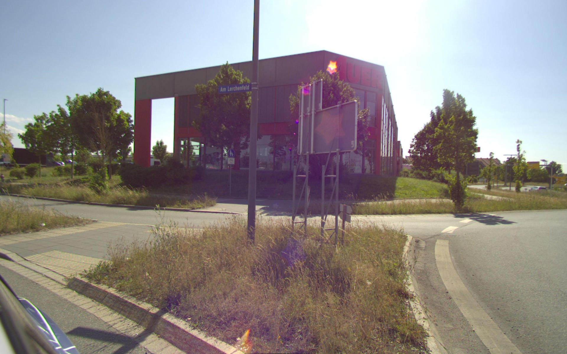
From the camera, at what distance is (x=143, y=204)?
14.5 metres

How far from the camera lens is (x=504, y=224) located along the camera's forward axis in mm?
9799

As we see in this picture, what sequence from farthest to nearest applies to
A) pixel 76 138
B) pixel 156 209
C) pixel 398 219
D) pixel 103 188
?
1. pixel 76 138
2. pixel 103 188
3. pixel 156 209
4. pixel 398 219

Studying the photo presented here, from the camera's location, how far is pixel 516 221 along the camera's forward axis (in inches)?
414

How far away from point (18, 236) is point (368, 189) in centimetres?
1871

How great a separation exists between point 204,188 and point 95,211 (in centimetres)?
1006

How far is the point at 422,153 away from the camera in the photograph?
4560cm

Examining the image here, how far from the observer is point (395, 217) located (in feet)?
38.9

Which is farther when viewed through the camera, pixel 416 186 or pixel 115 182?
pixel 115 182

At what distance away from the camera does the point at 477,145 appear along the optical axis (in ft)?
48.8

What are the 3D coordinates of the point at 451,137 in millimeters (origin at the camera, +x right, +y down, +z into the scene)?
(9113, -1989, 15537)

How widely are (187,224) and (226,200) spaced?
8953 millimetres

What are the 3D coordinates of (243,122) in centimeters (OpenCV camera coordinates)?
(-294, -428, 2425)

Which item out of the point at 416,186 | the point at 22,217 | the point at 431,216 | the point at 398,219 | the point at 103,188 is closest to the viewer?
the point at 22,217

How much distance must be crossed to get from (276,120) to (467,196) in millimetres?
17351

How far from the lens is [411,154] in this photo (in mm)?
47429

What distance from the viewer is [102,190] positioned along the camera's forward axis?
55.7 ft

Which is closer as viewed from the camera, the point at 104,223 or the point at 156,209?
the point at 104,223

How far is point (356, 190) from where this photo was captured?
2050 centimetres

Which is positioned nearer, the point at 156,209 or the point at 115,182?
the point at 156,209

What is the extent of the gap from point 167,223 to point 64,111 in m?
27.8

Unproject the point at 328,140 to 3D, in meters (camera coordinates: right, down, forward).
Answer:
(1.01, -0.71, 6.03)

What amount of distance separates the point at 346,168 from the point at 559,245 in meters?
16.7
